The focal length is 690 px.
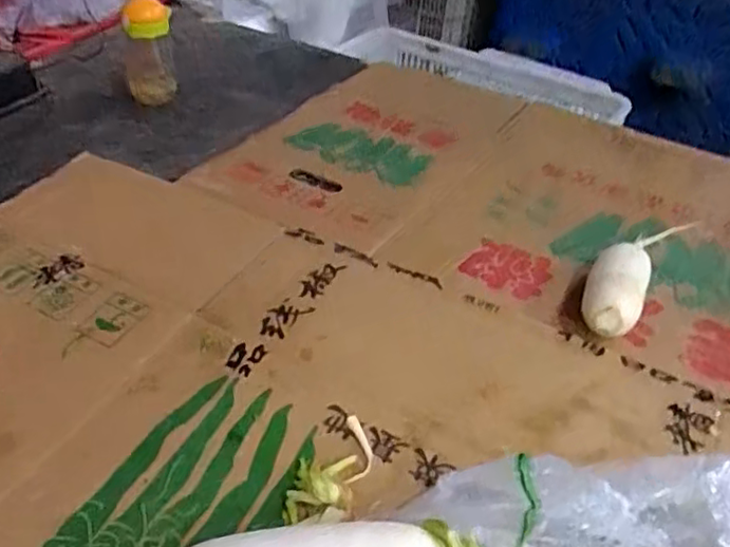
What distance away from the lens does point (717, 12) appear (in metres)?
1.86

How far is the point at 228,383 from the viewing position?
2.111ft

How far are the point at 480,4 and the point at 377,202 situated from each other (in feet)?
4.95

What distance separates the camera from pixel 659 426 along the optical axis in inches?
24.28

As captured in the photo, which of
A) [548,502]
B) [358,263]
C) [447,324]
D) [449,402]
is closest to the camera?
[548,502]

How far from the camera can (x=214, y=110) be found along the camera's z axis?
1142mm

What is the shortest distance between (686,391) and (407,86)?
626 millimetres

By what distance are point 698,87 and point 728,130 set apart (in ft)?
0.53

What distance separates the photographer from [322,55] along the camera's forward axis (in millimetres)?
1267

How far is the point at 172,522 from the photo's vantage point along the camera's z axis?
1.757 ft

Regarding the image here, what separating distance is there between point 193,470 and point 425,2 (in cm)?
153.0

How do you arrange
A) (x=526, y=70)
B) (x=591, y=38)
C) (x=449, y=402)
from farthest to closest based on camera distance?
(x=591, y=38) → (x=526, y=70) → (x=449, y=402)

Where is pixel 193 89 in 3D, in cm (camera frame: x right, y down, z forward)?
(-29.9, -32.2, 118.9)

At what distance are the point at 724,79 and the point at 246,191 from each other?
1.64m

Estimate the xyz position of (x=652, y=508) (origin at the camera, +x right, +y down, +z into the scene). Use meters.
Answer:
(0.210, 0.172, 0.519)

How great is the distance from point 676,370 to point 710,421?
6.1 centimetres

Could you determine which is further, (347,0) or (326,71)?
(347,0)

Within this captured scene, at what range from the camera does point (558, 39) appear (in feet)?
7.04

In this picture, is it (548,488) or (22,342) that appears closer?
(548,488)

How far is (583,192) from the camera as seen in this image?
0.89 meters

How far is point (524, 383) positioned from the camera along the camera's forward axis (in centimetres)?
64.3

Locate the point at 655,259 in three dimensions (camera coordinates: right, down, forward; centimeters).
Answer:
(32.9, -1.6, 80.3)

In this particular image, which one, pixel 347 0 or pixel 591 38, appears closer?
pixel 347 0
